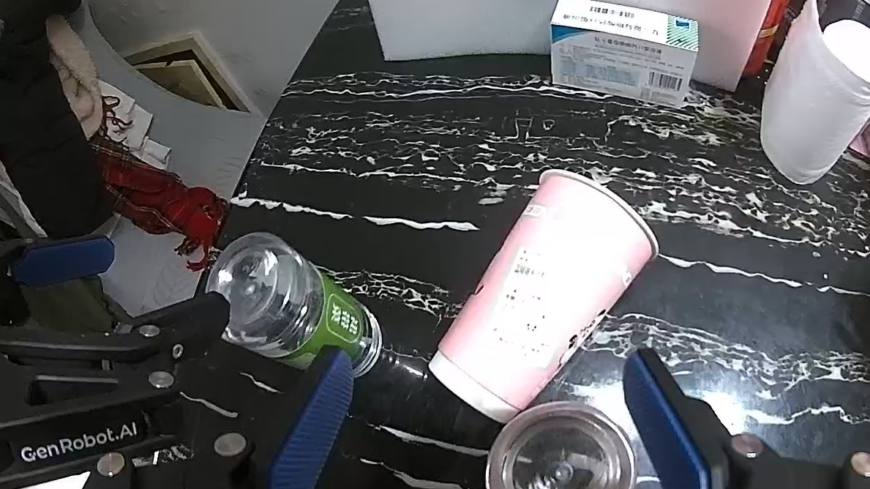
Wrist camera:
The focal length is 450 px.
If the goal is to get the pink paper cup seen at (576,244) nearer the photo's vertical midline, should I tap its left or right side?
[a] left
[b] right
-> [b]
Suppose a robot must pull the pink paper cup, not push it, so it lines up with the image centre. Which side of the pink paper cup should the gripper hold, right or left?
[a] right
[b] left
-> [b]
